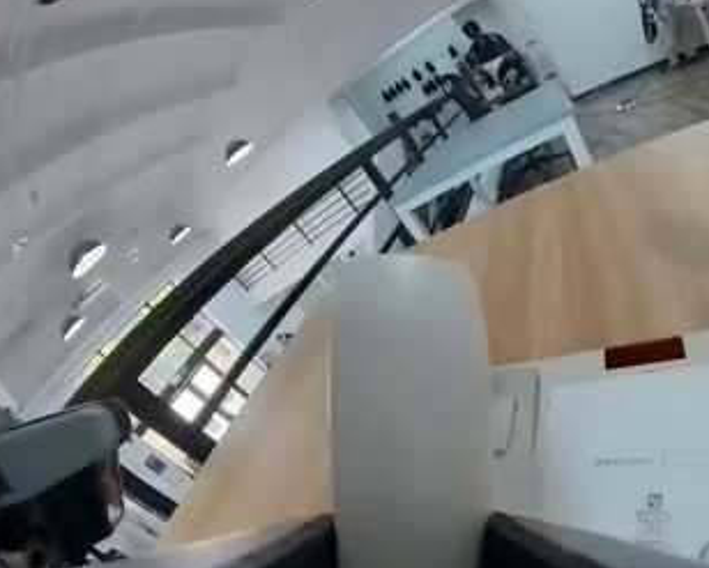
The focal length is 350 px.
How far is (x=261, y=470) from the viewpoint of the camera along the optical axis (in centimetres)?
43.5

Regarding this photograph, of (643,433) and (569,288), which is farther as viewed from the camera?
(569,288)

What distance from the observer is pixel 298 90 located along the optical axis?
6.03 m

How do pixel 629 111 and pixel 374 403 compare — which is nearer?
pixel 374 403

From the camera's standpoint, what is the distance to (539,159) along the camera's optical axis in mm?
2893

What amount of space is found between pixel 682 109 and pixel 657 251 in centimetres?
333.5

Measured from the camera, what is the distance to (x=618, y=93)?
3485mm

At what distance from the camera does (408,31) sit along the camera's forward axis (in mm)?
5005

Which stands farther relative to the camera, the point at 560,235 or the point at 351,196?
the point at 351,196

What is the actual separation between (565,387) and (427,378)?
109mm

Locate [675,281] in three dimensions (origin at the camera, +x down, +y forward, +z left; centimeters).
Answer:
(-1.3, 21.6, -26.1)

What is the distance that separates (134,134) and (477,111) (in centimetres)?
493.9

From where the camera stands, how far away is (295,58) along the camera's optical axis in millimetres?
5694

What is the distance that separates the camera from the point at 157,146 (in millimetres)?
5556

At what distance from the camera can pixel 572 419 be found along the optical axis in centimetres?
13.4

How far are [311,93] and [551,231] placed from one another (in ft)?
21.56

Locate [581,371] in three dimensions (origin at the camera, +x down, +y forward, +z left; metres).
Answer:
(0.041, 0.146, -0.112)

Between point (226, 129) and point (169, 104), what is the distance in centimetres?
163.2

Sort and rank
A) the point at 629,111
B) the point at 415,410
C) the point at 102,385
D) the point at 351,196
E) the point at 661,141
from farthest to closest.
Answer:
the point at 351,196 → the point at 629,111 → the point at 102,385 → the point at 661,141 → the point at 415,410

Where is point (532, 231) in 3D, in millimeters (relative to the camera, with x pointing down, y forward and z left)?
(-82, 457, -249)

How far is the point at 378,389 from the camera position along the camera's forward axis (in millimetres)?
87

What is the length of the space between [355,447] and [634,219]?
1.337 ft

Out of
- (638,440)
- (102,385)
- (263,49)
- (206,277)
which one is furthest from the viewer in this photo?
(263,49)
